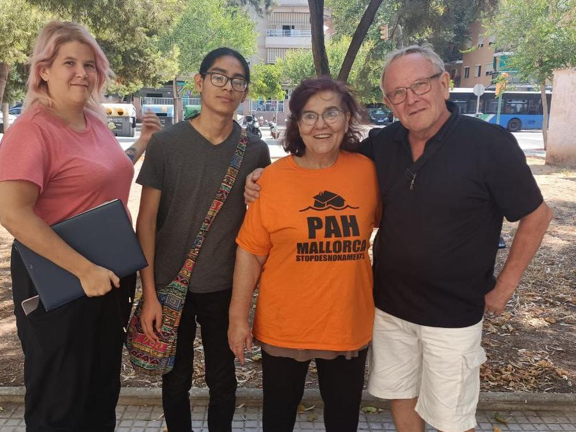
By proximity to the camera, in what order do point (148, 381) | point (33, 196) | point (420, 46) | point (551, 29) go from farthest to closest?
point (551, 29), point (148, 381), point (420, 46), point (33, 196)

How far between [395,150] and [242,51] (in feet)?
124

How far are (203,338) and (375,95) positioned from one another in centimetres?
1801

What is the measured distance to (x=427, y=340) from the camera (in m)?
2.42

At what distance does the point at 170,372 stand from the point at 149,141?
1128mm

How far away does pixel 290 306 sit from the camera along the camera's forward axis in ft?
7.62

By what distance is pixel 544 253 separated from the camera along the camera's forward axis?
23.4ft

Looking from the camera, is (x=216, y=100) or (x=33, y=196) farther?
(x=216, y=100)

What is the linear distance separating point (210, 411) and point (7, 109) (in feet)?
73.3

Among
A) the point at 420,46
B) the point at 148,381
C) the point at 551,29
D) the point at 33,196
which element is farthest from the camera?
the point at 551,29

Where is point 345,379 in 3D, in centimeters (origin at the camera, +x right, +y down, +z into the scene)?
(25, 72, 242)

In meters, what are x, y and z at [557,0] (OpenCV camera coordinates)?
(12.16, -9.76, 25.21)

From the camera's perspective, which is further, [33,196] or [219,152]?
[219,152]

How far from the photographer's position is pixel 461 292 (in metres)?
2.34

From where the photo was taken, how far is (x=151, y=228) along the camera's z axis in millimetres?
2443

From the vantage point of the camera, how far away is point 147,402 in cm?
340

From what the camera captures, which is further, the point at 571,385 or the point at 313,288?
the point at 571,385

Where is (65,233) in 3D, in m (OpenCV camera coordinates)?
(-0.85, 0.07, 2.06)

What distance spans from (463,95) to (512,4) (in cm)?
1033

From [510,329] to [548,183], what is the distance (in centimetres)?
977

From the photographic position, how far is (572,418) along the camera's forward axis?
3.38m

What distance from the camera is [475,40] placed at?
53667 millimetres

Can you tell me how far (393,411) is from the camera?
271 cm
